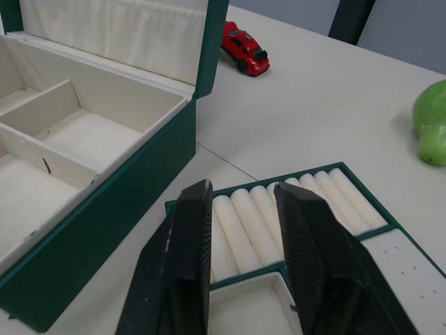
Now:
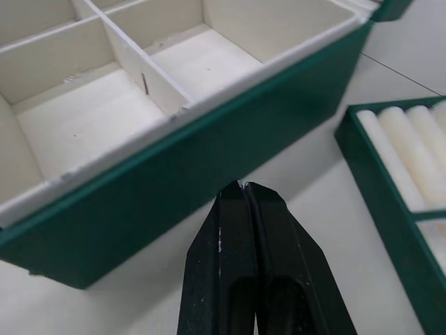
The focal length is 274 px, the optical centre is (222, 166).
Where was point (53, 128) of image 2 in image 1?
out of view
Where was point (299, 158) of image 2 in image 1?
[133, 241]
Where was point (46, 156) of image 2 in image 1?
out of view
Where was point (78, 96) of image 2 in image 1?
out of view
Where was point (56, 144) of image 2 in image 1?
out of view
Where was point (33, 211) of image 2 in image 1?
on the gripper
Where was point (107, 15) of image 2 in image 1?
out of view
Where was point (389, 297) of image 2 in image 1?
out of view
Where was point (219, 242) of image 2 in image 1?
on the gripper
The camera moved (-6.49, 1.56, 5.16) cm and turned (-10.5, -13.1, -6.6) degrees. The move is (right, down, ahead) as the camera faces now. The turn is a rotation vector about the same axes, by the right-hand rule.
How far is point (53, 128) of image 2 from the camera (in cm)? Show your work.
Same point in image 1: out of view, so can't triangulate
Depth ≈ 16.9 cm
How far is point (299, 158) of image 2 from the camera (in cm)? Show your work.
Same point in image 1: (133, 241)
Lens distortion: small
Without the rotation = (133, 241) rotated by (10.5, 13.1, 6.6) degrees = (196, 180)
Parallax in x = 196 − 299 = -103 px
Pixels from centre = 196 − 222 = -26 px
Depth = (focal length × move right − pixels from centre × move ahead) ÷ parallax = (274 × (-6.49) − (-26) × 5.16) ÷ (-103) = (-1778.26 − (-134.16)) ÷ (-103) = -1644.1 ÷ (-103) = 16.0 cm
